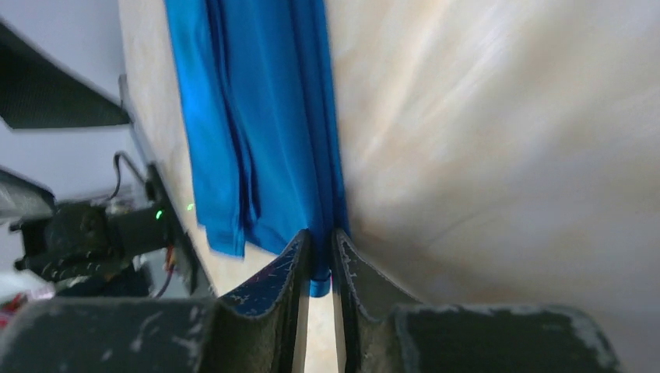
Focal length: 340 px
Depth difference? the spot at pixel x=25, y=160 vs. the spot at pixel x=321, y=285. Report lengths in centimeters.
Answer: Approximately 44.3 centimetres.
how far away is the spot at pixel x=117, y=214 from the camera in this shot
Report lengths in centimeters.
Answer: Approximately 43.0 centimetres.
For my depth test, please say which of the spot at pixel x=428, y=164 and the spot at pixel x=232, y=232 is the farther object.
Answer: The spot at pixel x=232, y=232.
What is the direct line distance between the spot at pixel x=428, y=164 and the spot at pixel x=25, y=160, in centimeters?
Answer: Approximately 76.4 centimetres.
Please compute the straight-line distance between the spot at pixel x=232, y=232 and the spot at pixel x=321, y=285. Report lengths in centimeters.
Answer: Approximately 10.6 centimetres.
Tell me the distance from the viewpoint to the spot at pixel x=461, y=48. Report lengths in centimeters.
Answer: Approximately 8.8 centimetres.
depth of the spot at pixel x=102, y=61
Report lengths in centimeters.
Answer: Approximately 55.7 centimetres.
